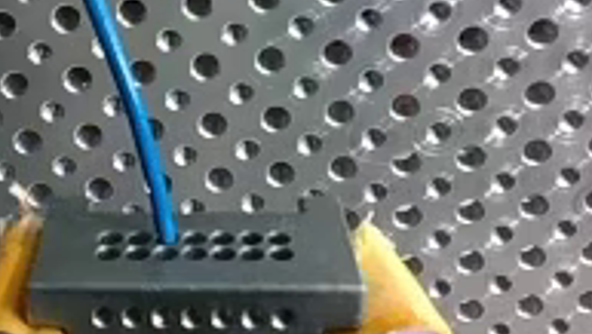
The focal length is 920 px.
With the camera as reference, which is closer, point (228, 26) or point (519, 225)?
point (228, 26)

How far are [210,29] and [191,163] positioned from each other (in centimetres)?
4.7

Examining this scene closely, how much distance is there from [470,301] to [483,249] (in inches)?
0.96

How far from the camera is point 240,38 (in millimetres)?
280

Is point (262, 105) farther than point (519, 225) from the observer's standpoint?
No

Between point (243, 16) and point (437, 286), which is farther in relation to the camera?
point (437, 286)

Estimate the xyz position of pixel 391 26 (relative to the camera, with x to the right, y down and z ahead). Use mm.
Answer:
(28, -42, 280)

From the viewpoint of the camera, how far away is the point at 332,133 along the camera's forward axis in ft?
0.97

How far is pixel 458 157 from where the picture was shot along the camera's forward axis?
306mm

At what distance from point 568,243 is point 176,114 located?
13.8cm

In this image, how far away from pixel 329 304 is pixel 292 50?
176 mm

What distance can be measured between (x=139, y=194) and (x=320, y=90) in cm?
6.9

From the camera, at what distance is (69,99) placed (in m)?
0.28

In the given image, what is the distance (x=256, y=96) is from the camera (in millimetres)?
288

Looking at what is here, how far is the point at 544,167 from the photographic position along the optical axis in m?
0.31

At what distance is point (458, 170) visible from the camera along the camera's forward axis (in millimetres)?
306

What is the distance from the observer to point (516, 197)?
0.31 metres

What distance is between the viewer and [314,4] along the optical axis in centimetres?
27.5

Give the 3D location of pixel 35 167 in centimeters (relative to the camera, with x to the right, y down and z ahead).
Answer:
(-8.5, 0.0, 29.4)

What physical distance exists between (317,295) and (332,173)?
0.636 ft

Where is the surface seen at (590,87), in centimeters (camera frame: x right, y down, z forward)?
(8.9, -2.5, 29.5)
